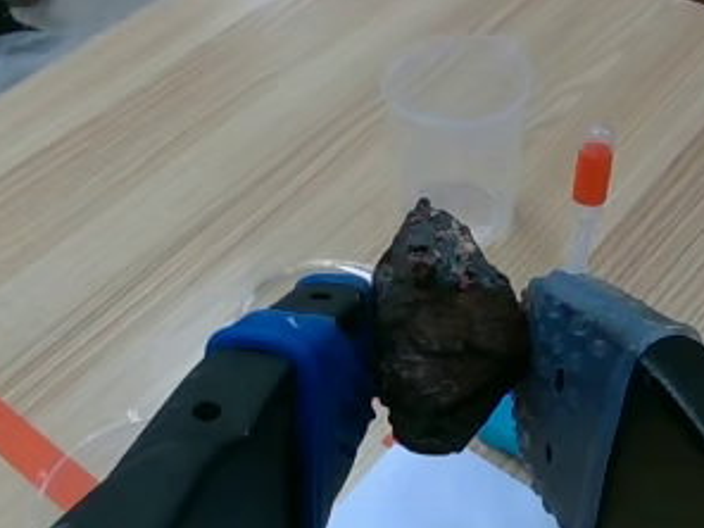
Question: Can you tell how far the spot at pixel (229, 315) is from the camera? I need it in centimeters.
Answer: Approximately 48.6 cm.

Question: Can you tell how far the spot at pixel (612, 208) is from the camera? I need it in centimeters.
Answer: Approximately 52.9 cm.

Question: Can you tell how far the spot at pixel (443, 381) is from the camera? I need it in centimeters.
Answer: Approximately 13.7 cm.

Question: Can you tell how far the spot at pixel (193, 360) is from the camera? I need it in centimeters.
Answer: Approximately 46.6 cm.

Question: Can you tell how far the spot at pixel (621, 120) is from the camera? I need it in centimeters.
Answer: Approximately 58.5 cm.

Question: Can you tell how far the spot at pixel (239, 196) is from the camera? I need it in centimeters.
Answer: Approximately 55.1 cm.

